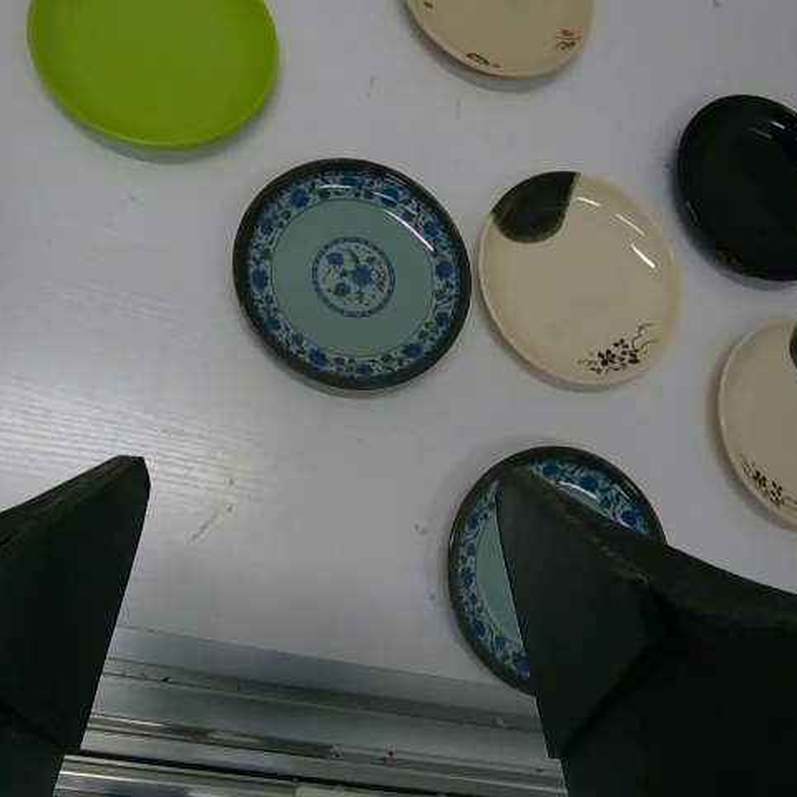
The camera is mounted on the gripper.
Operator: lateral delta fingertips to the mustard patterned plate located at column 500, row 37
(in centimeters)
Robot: right: 11.7 centimeters
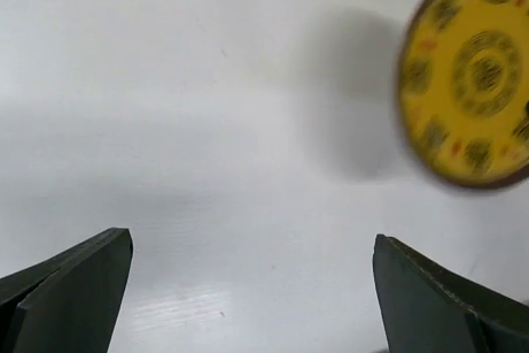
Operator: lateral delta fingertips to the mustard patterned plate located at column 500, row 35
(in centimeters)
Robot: right: 15.1 centimeters
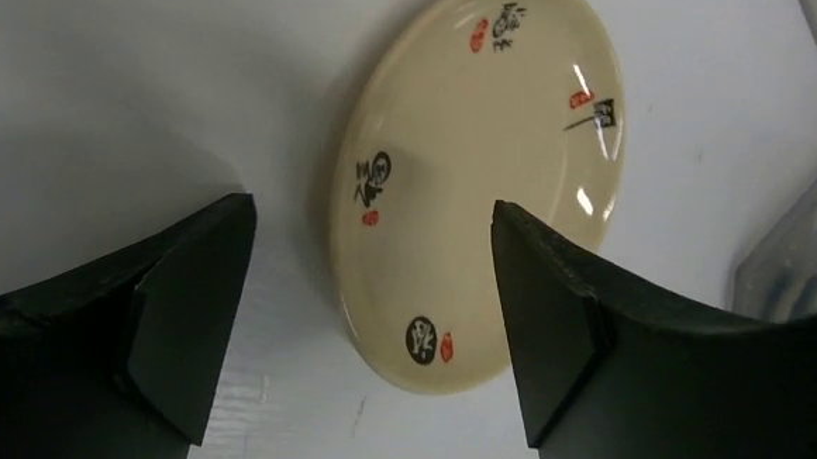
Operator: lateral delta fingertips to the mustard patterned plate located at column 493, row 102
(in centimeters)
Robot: right: 4.4 centimeters
